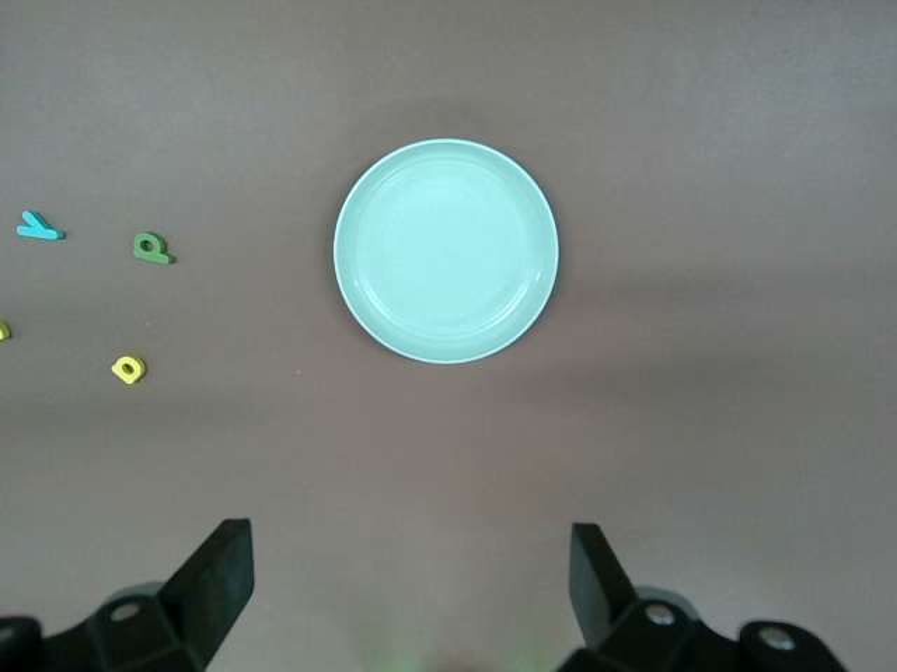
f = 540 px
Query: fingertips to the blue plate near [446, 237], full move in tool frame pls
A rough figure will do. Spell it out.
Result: right: one centimetre, then up: eleven centimetres, then forward: thirty-five centimetres
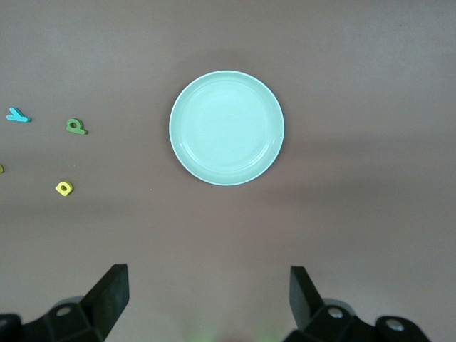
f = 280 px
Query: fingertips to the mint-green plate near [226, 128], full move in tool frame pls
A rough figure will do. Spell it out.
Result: right: one centimetre, then up: ten centimetres, then forward: thirty-four centimetres
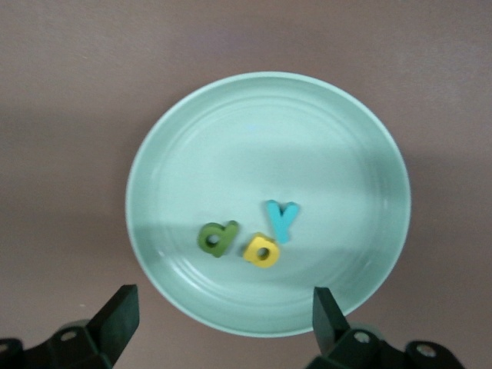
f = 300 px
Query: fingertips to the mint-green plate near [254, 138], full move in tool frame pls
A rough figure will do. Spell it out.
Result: right: two centimetres, then up: nine centimetres, then forward: six centimetres
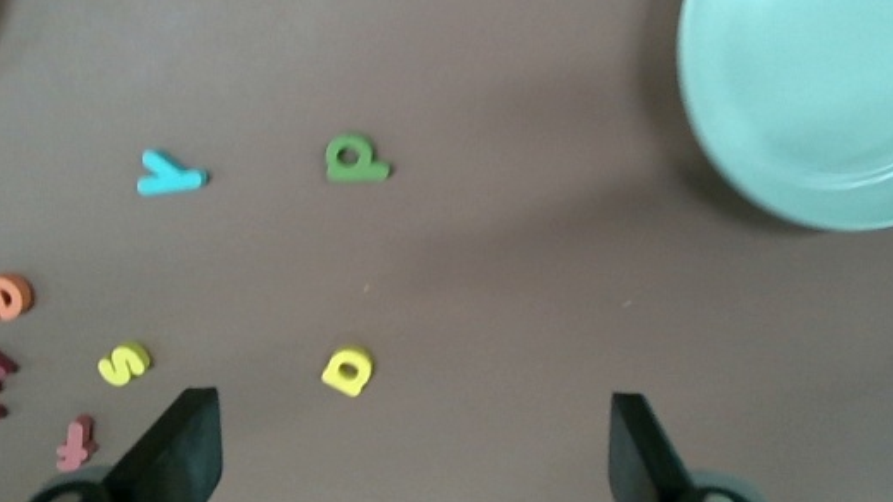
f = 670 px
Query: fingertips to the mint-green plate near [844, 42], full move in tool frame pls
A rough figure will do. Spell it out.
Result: right: twenty-one centimetres, then up: ten centimetres, then forward: nineteen centimetres
